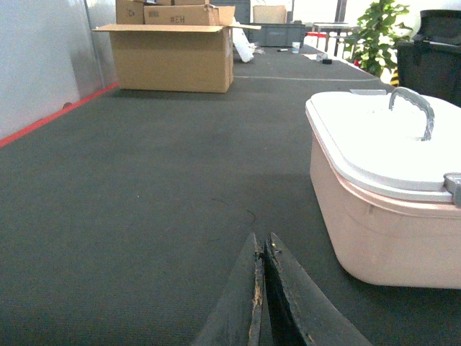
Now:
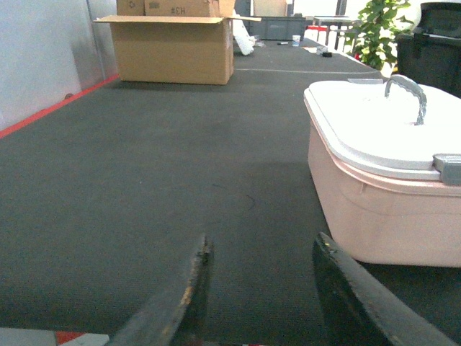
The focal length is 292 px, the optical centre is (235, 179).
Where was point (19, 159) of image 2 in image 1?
[14, 172]
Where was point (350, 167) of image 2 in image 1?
[355, 187]
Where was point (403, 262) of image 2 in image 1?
[411, 283]
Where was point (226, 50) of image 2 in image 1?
[226, 58]
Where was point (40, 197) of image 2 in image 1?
[34, 212]
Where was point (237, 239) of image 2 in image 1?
[237, 258]
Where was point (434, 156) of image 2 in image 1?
[445, 175]
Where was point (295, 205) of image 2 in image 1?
[297, 221]
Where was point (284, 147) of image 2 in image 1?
[285, 158]
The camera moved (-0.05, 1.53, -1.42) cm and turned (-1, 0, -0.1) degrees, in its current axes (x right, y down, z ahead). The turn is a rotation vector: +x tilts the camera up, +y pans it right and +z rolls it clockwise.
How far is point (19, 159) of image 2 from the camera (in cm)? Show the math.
In image 1: (14, 172)
Lens distortion: small
Corrected for the turn = (14, 172) rotated by (1, 0, 0.1) degrees = (14, 167)
Disparity in y = 167 - 159 = 8 px, too small to triangulate
Depth by eye ≈ 61.4 cm
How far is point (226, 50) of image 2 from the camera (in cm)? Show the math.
In image 1: (226, 58)
Lens distortion: small
Corrected for the turn = (226, 58) rotated by (1, 0, 0.1) degrees = (226, 52)
Disparity in y = 52 - 50 = 2 px, too small to triangulate
Depth by eye ≈ 112.2 cm
